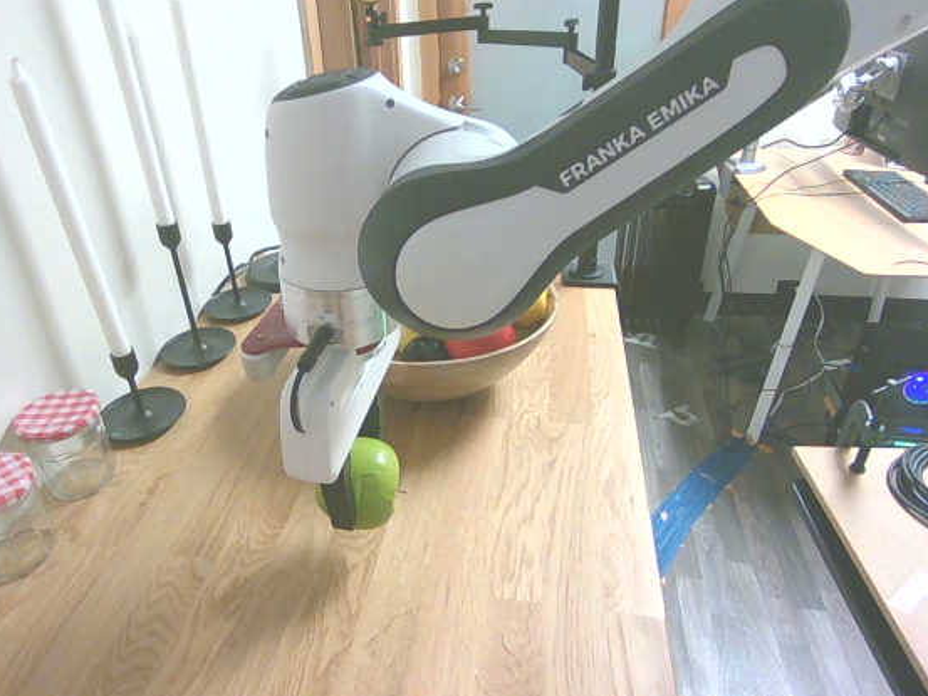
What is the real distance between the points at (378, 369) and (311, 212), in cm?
17.4
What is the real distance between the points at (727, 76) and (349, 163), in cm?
20.7
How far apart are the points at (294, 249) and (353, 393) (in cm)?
11.5
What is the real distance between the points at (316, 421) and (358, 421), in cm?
7.4
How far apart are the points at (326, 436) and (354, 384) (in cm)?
6.5
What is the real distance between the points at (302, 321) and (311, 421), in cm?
7.3
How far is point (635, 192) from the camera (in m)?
0.325
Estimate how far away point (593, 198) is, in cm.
32.5
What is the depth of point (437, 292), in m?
0.338
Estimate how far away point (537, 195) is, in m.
0.324
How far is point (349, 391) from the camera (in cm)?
48.4
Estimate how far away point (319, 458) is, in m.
0.444
